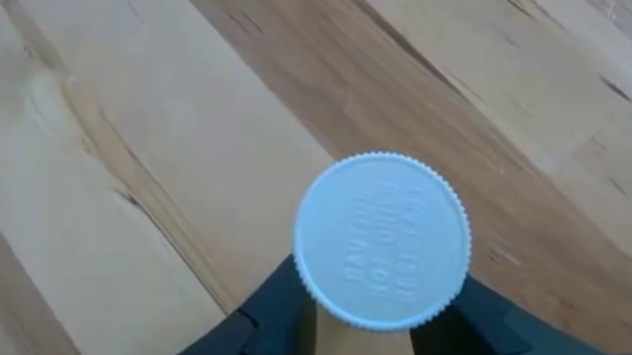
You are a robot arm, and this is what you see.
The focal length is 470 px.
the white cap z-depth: 67 mm.
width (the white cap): 25 mm.
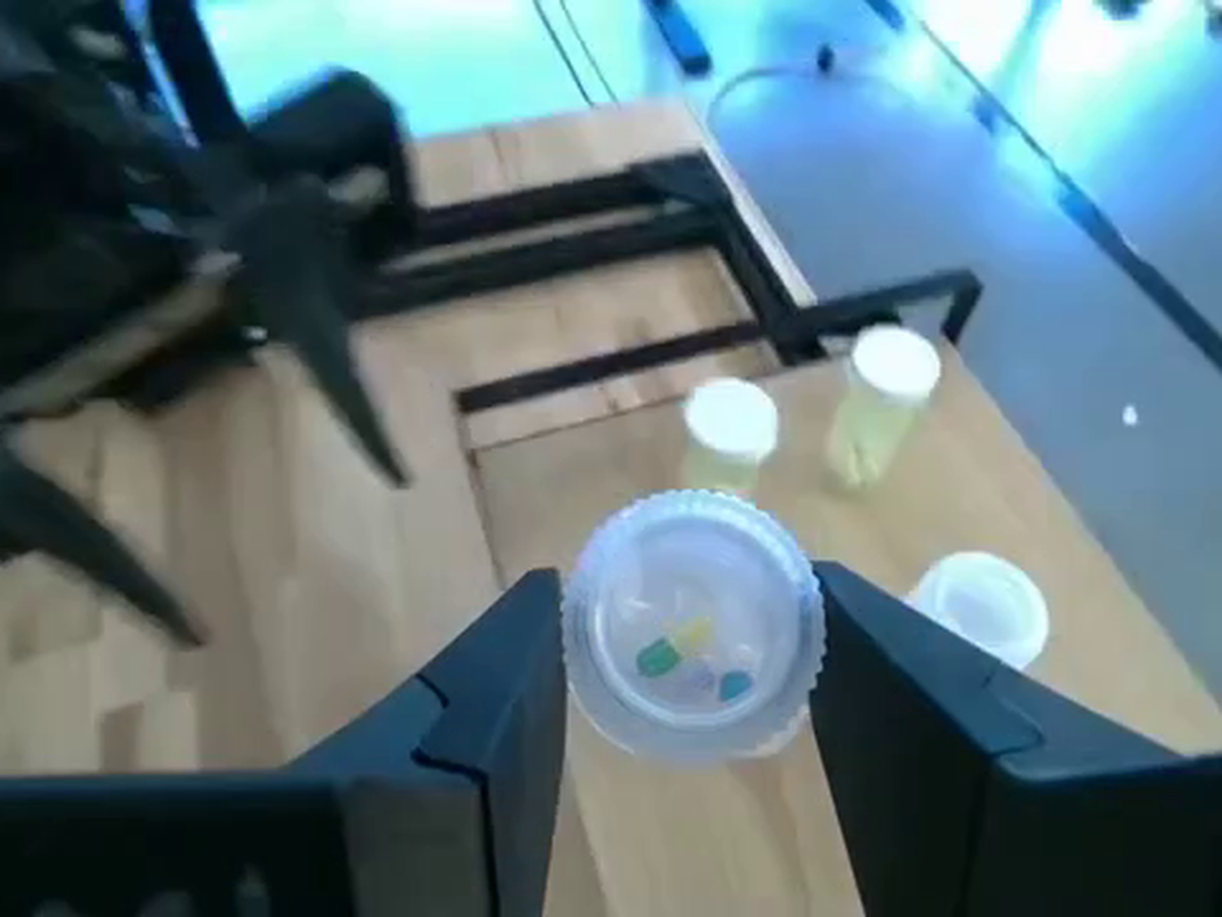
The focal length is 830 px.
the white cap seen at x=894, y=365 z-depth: 250 mm.
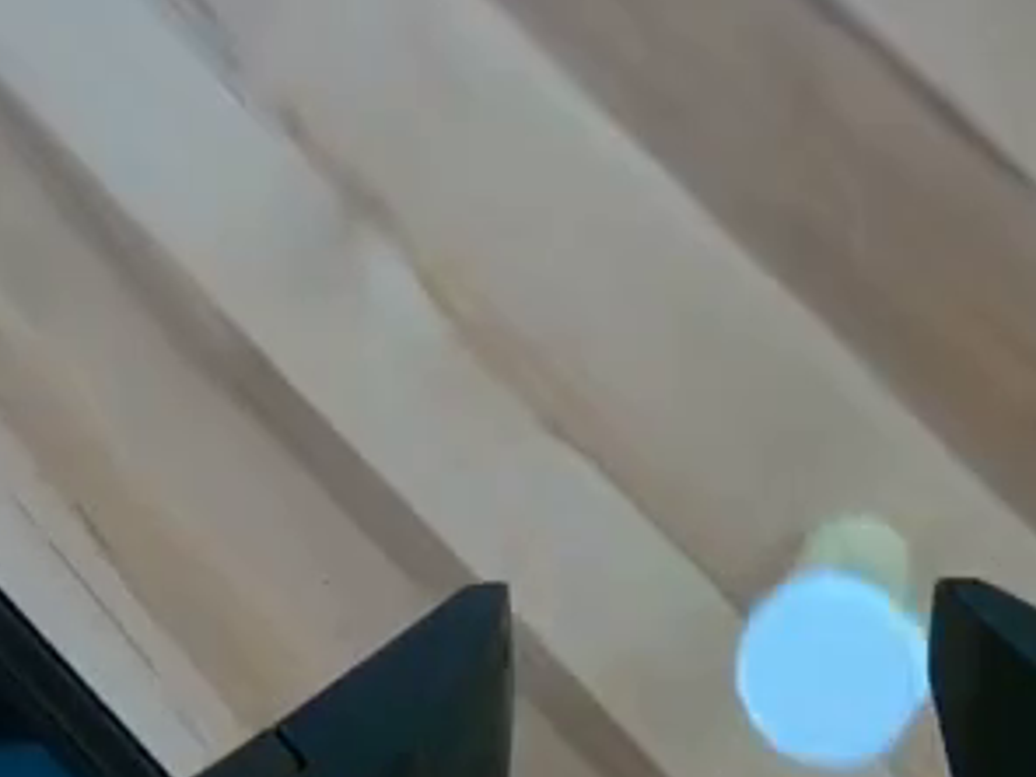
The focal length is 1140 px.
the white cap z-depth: 164 mm.
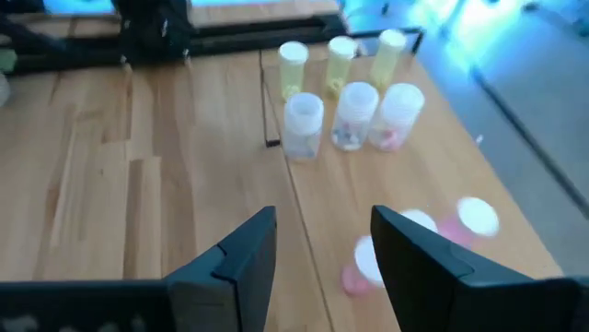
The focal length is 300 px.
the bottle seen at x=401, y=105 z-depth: 343 mm.
